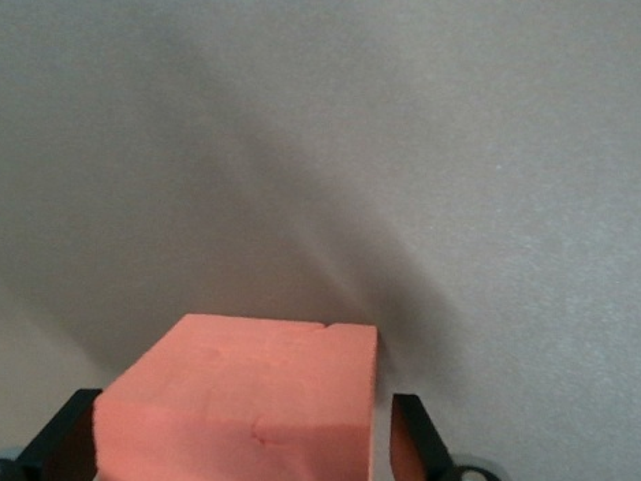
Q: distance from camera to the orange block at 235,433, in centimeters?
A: 10.9 centimeters from the camera.
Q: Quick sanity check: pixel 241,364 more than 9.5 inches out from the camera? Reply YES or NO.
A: NO.
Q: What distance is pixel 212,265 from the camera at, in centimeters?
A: Roughly 16.4 centimeters.
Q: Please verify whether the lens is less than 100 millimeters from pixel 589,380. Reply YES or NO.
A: NO.
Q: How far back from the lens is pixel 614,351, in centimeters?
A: Maybe 15.3 centimeters.
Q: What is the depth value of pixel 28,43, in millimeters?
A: Depth: 159 millimeters.
